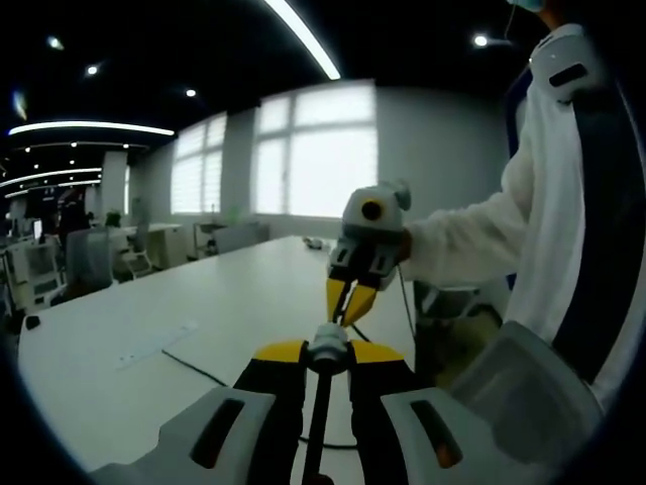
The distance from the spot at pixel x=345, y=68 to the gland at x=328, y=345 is 3.05 meters.
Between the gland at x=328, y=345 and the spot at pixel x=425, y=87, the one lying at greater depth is the spot at pixel x=425, y=87.
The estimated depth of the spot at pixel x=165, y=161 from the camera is 3.48 meters.
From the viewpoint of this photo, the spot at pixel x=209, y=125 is 2.94 meters away.
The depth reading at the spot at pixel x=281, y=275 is 1.01 meters.
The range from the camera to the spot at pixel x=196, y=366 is 0.36 meters.
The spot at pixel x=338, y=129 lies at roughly 2.34 meters from the camera.
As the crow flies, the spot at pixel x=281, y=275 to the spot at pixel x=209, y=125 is 3.47 meters.
